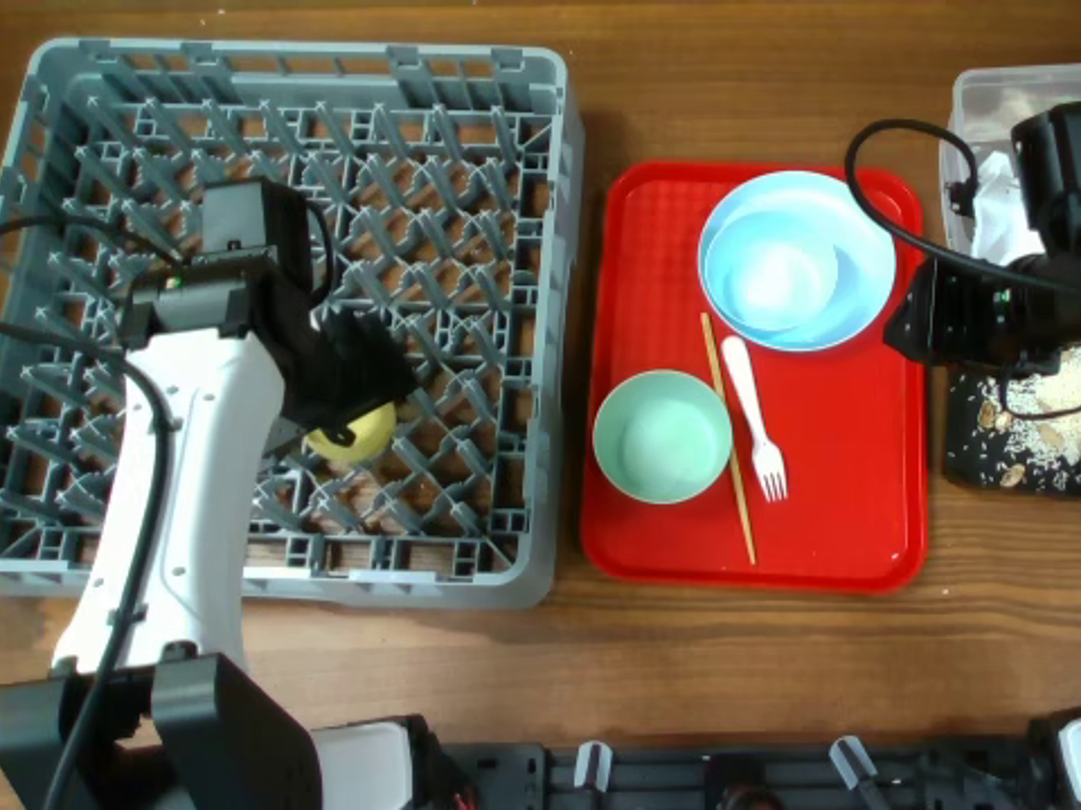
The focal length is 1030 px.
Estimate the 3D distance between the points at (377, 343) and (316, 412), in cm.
7.8
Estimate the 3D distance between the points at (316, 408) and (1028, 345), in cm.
45.1
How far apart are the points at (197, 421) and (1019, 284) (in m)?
0.444
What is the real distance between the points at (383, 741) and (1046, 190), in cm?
51.8
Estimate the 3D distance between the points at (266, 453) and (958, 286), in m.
0.467
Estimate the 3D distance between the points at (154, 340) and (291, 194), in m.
0.161
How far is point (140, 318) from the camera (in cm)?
51.6
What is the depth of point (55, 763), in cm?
39.6
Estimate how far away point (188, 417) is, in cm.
47.8
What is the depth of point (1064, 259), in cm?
50.4
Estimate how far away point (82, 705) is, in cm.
42.5
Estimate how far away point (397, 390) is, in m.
0.730
